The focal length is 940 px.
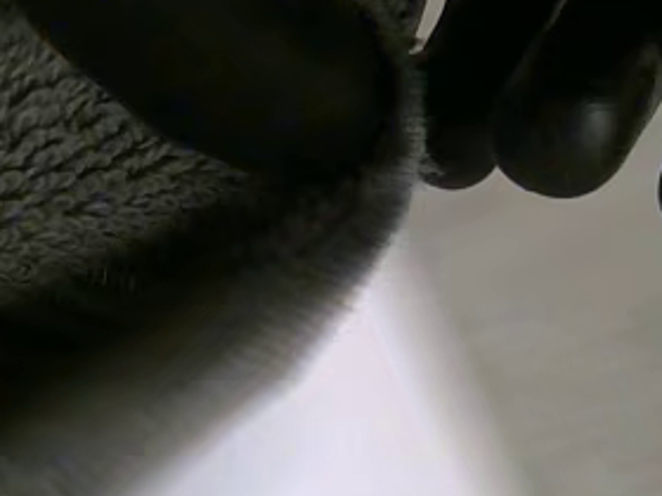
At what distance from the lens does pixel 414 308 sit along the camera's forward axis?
63.5cm

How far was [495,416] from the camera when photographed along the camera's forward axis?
616 millimetres

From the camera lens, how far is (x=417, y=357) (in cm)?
62.5

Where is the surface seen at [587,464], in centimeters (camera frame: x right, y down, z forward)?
(16.6, 14.0, 58.7)

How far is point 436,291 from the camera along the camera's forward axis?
2.060 feet

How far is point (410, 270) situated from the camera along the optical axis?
2.088 feet

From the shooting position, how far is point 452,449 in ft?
1.992

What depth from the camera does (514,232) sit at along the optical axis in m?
0.597

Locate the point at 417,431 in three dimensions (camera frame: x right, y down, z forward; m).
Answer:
(0.055, 0.115, 0.581)

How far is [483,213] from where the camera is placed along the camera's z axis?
1.988 feet

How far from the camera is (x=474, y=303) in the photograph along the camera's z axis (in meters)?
0.616
